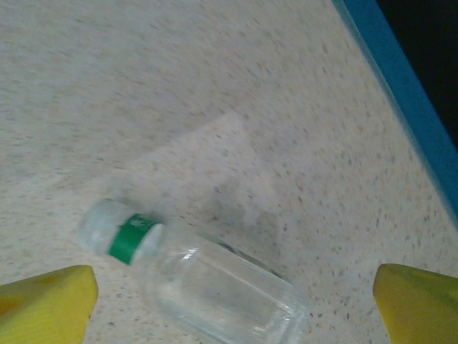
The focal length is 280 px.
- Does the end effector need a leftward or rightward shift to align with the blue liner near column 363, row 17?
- right
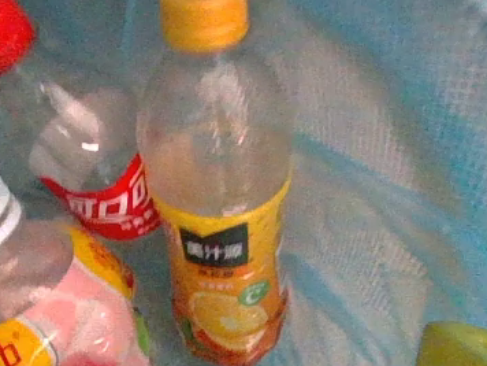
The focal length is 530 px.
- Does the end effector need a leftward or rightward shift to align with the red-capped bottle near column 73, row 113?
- left
